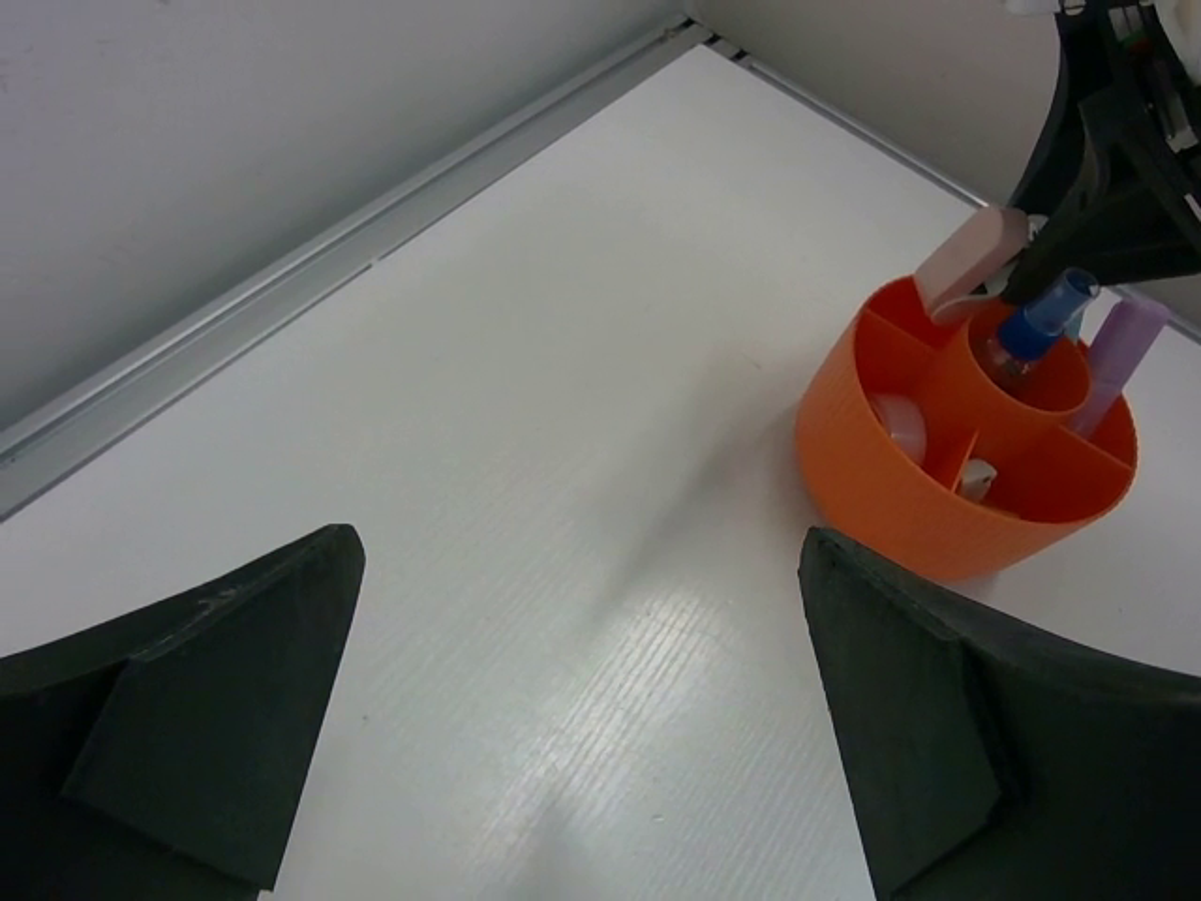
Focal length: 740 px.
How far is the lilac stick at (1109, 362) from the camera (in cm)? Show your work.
Real size ~ 2.3 cm
Edges: (1089, 349), (1131, 377)
Apparent size = sqrt((1131 - 1089)**2 + (377 - 349)**2) = 50 px
Distance = focal length * real size / apparent size = 740 * 2.3 / 50 = 34.0 cm
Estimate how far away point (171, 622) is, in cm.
9.4
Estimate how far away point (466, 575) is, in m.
0.352
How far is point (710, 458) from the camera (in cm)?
41.1
